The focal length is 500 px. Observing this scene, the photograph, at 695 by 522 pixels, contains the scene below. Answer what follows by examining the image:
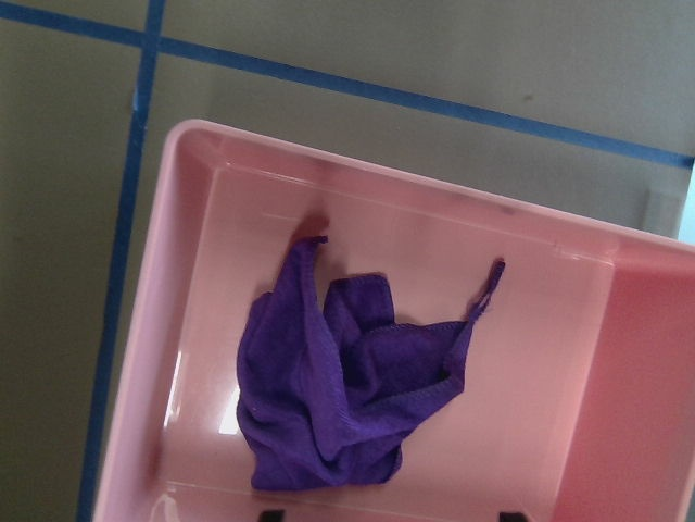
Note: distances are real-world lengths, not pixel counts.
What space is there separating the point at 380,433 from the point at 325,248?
0.415 feet

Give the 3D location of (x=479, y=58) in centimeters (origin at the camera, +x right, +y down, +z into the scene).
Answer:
(9.2, -14.2, 35.5)

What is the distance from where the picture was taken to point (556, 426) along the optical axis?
384mm

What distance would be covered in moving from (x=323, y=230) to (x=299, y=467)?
159mm

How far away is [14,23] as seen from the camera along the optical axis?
12.26 inches

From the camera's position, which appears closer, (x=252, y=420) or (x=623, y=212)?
(x=252, y=420)

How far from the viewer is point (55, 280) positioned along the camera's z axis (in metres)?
0.330

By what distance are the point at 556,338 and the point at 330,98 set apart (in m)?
0.242

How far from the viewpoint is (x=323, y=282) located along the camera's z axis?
35.1 centimetres

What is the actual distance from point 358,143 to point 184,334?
0.177 metres

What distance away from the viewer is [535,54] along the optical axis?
1.181ft

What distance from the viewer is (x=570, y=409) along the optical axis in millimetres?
384

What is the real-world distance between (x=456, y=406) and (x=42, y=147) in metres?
0.334

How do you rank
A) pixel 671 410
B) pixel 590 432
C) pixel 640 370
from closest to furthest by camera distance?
pixel 671 410 → pixel 640 370 → pixel 590 432

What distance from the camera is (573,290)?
1.235ft

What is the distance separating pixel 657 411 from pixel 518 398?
3.58 inches

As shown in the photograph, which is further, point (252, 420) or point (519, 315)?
point (519, 315)

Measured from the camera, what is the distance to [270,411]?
0.321 meters

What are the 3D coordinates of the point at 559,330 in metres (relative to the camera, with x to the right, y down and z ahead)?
(0.159, 0.053, 0.377)

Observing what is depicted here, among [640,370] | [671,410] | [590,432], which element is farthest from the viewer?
[590,432]

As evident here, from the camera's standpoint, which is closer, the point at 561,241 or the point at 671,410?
the point at 671,410

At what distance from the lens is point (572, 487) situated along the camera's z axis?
0.377 metres

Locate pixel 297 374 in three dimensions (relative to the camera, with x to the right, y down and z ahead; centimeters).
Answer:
(-3.4, 7.6, 33.1)
